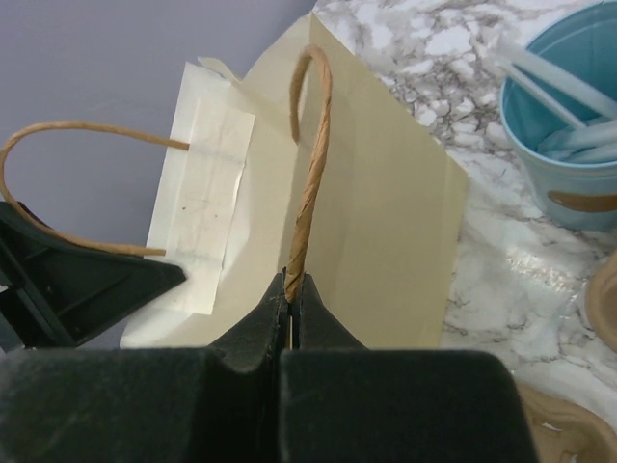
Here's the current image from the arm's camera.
Q1. What is the direct line distance between the point at 6,217 and the point at 250,164?
[A] 7 centimetres [B] 3 centimetres [C] 15 centimetres
A1. C

Q2. distance camera the point at 348,135
[A] 35 centimetres [B] 55 centimetres [C] 22 centimetres
A2. C

Q3. I want to know how far the point at 488,93 is from the camera.
[A] 41 centimetres [B] 90 centimetres
A3. A

